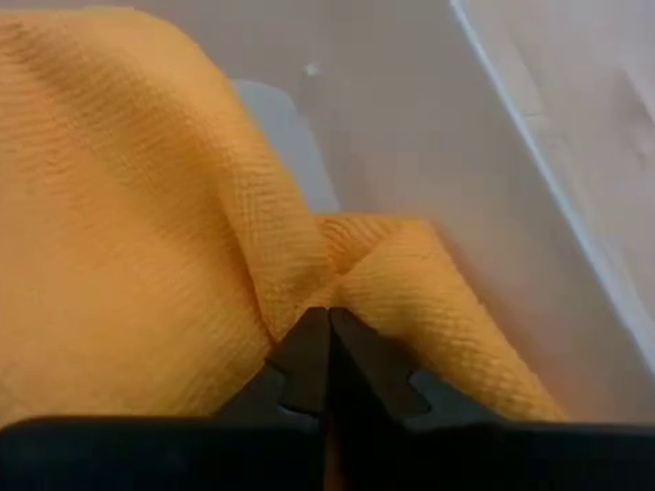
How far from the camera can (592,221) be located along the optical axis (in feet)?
0.577

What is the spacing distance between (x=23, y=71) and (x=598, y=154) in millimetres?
203

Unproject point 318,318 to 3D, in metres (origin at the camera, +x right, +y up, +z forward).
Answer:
(-0.002, -0.016, 0.097)

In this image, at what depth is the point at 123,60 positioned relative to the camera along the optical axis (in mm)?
106

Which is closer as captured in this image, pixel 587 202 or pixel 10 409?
pixel 10 409

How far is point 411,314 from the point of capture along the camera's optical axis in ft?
0.325

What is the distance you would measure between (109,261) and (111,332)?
1.8cm

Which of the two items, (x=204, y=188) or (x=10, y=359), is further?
(x=204, y=188)

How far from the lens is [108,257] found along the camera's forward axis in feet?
0.343

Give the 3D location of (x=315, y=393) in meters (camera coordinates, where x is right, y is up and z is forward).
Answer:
(-0.002, -0.022, 0.065)

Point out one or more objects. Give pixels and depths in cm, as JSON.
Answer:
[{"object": "orange microfiber towel", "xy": [55, 205], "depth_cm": 10.2}]

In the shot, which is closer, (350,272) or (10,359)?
(10,359)

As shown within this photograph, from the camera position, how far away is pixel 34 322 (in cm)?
9.1

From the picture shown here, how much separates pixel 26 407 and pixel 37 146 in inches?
2.40

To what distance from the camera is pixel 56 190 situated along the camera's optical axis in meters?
0.103

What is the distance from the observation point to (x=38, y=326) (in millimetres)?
91

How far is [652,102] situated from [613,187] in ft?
0.176

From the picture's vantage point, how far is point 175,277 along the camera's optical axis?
110mm
